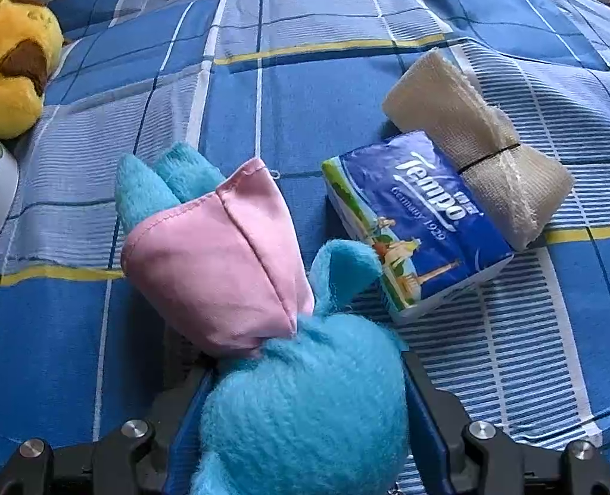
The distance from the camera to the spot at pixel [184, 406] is 8.6 cm.
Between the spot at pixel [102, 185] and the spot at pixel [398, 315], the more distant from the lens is the spot at pixel [102, 185].
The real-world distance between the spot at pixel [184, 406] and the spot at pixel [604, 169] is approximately 25.2 cm.
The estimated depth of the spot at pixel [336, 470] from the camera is 7.8 cm.
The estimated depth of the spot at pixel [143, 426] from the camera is 7.5 cm.
